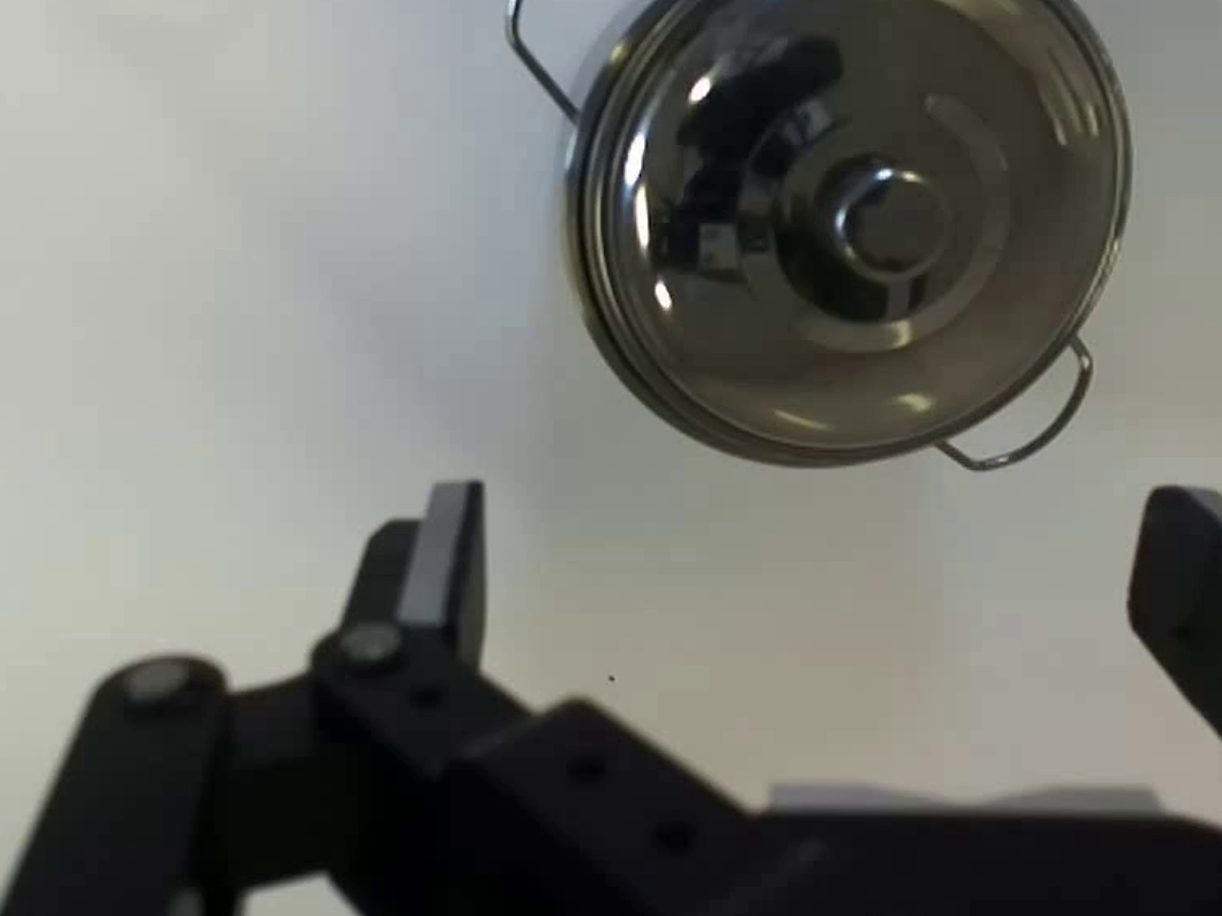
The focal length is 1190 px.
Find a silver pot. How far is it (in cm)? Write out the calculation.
Pixel: (850, 153)
Opposite edges: (566, 167), (1125, 215)
Apparent span = √((1125 - 566)² + (215 - 167)²) = 561 px
Actual span ≈ 9.2 cm
Distance from the camera = focal length · actual span / apparent span = 1190 · 9.2 / 561 = 19.5 cm
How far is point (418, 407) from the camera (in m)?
0.281
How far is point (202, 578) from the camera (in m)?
0.291
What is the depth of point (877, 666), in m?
0.306
